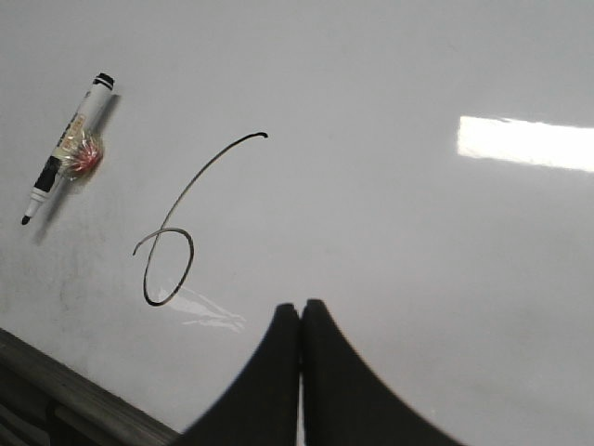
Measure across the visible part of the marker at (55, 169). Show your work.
Physical span: about 14.0 cm
Endpoints: (24, 224), (110, 76)
Span in the image = sqrt((110 - 24)^2 + (224 - 76)^2) = 171 px
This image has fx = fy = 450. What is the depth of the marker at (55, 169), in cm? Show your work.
Distance = focal length * physical span / span in the image = 450 * 14.0 / 171 = 36.8 cm
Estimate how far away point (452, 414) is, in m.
0.223
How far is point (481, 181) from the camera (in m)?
0.252
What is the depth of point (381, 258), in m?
0.261
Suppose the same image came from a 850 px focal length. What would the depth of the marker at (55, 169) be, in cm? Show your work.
Distance = focal length * physical span / span in the image = 850 * 14.0 / 171 = 69.6 cm
